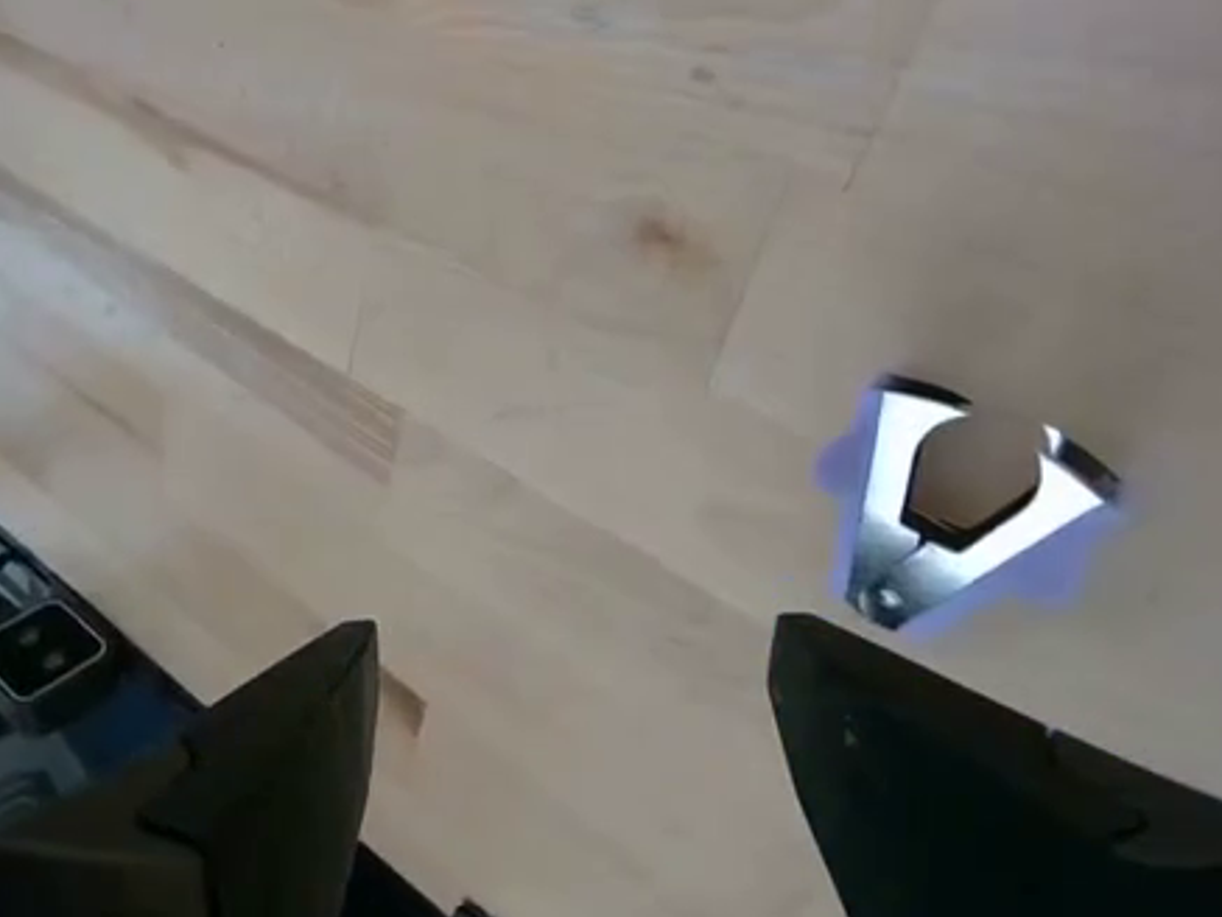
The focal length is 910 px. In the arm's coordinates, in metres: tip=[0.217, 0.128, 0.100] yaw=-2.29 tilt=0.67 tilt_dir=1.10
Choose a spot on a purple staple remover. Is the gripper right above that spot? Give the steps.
Purple staple remover: at (890, 524)
Where the gripper would land: (844, 401)
Error right in the image ≈ 0.016 m
Error up in the image ≈ -0.015 m
Image right, in the arm's axes = (cos(yaw), sin(yaw)) = (cos(-2.29), sin(-2.29)) = (-0.659, -0.752)
Image up, in the arm's axes = (-sin(yaw), cos(yaw)) = (0.752, -0.659)
Move = error right × image right + error up × image up = 0.016 × (-0.659, -0.752) + (-0.015) × (0.752, -0.659) = (-0.022, -0.002) m
Target = tip + move = (0.217, 0.128) + (-0.022, -0.002) = (0.195, 0.126) m
Length of the move = √((-0.022)² + (-0.002)²) = 0.022 m
Lined up (within 0.02 m)? 0.022 ≥ 0.02, so no
